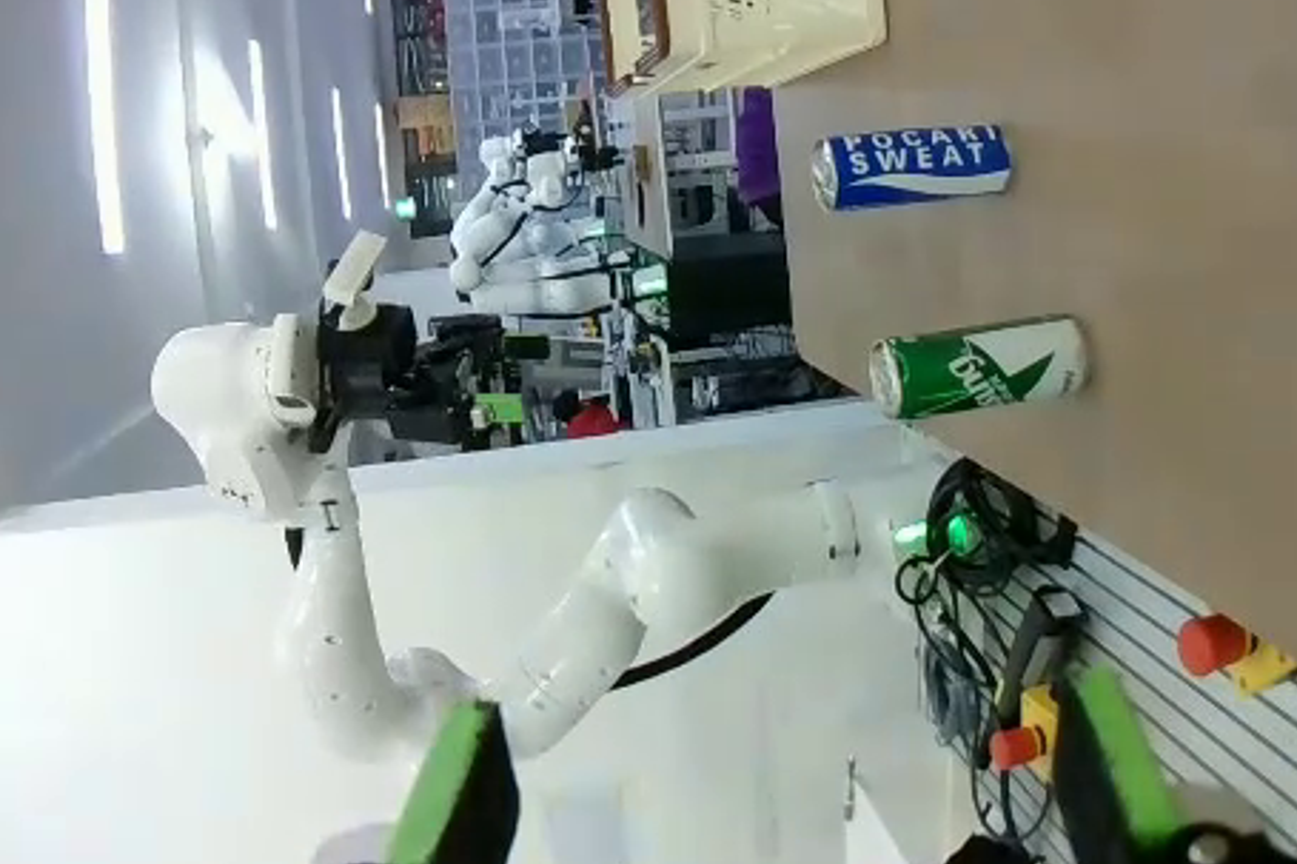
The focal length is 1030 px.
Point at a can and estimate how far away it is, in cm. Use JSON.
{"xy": [922, 161], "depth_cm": 68.2}
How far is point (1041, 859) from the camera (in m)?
0.987
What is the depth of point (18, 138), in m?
2.405
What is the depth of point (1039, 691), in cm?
90.7
